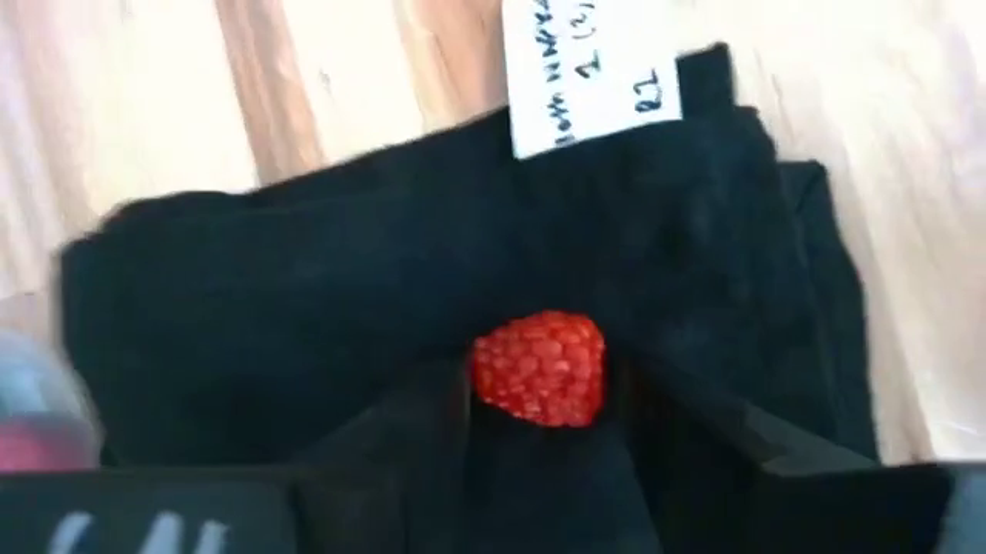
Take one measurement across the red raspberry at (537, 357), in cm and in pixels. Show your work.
Actual size: about 2.1 cm
Opposite edges: (537, 314), (537, 422)
Apparent size = 422 - 314 = 108 px
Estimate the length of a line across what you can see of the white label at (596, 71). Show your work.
Actual size: about 3.6 cm
Opposite edges: (507, 79), (676, 64)
Apparent size = sqrt((676 - 507)^2 + (79 - 64)^2) = 170 px
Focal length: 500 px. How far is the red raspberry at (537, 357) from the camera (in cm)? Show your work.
Depth = focal length * actual size / apparent size = 500 * 2.1 / 108 = 9.7 cm
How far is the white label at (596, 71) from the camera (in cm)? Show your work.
Depth = focal length * actual size / apparent size = 500 * 3.6 / 170 = 10.6 cm
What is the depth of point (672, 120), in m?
0.103
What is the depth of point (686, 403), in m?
0.074
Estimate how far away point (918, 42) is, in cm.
10.4
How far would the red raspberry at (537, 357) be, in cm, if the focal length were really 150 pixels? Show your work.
Depth = focal length * actual size / apparent size = 150 * 2.1 / 108 = 2.9 cm
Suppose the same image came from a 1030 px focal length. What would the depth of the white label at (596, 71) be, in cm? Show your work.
Depth = focal length * actual size / apparent size = 1030 * 3.6 / 170 = 21.8 cm
